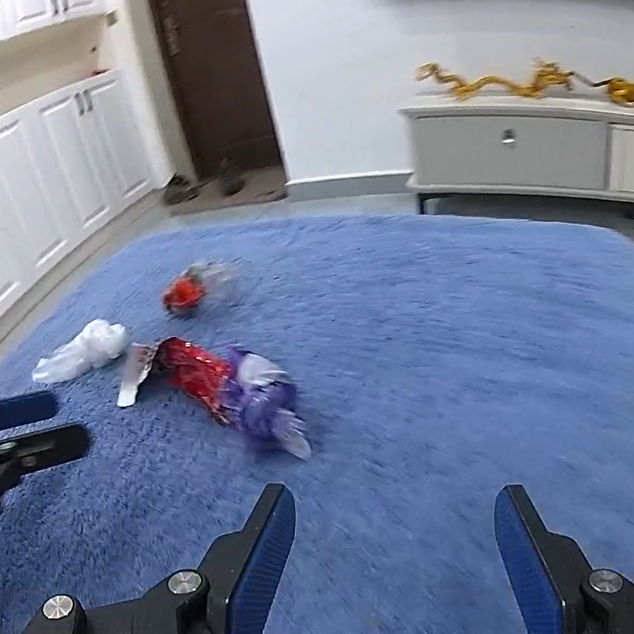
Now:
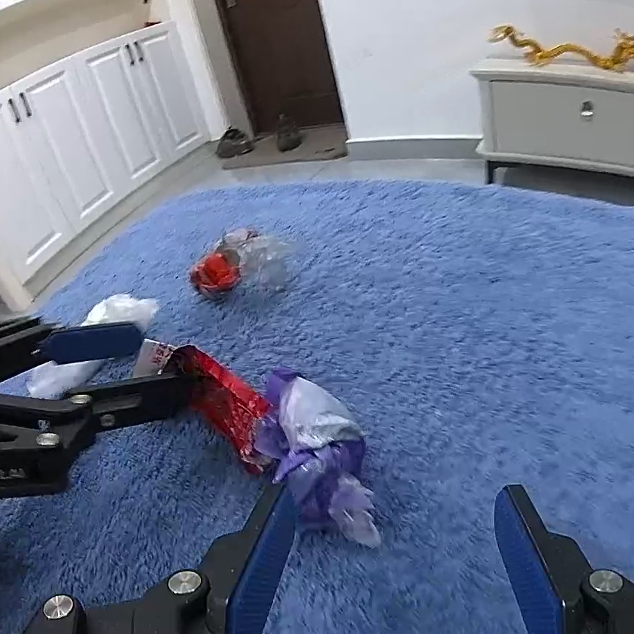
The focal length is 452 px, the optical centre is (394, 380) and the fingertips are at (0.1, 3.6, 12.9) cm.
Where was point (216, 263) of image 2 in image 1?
[185, 285]
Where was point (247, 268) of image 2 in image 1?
[209, 288]
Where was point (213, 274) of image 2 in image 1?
[183, 294]
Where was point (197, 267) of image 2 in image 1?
[169, 291]
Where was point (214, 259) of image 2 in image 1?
[183, 282]
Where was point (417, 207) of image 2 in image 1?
[340, 235]
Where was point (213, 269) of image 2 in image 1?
[182, 290]
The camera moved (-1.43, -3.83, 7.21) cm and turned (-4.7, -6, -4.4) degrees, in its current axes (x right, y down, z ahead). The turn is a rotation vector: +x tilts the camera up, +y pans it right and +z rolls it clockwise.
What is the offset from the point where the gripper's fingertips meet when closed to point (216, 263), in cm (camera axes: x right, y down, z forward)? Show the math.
Match in image 1: (185, 285)
Lens distortion: too large to triangulate
Depth by eye ≈ 22.9 cm
Right of the camera ≈ -9.8 cm
Down from the camera ≈ -6.5 cm
From the fingertips = (right, down, depth) - fingertips = (-9.8, -6.5, 22.9) - (0.1, 3.6, 12.9) = (-9.9, -10.1, 10.0) cm
Between the fingers? no
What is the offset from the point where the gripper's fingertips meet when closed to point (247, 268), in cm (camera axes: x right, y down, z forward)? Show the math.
Match in image 1: (209, 288)
Lens distortion: too large to triangulate
Depth by eye ≈ 22.9 cm
Right of the camera ≈ -7.9 cm
Down from the camera ≈ -6.0 cm
From the fingertips = (right, down, depth) - fingertips = (-7.9, -6.0, 22.9) - (0.1, 3.6, 12.9) = (-8.0, -9.6, 10.0) cm
Between the fingers? no
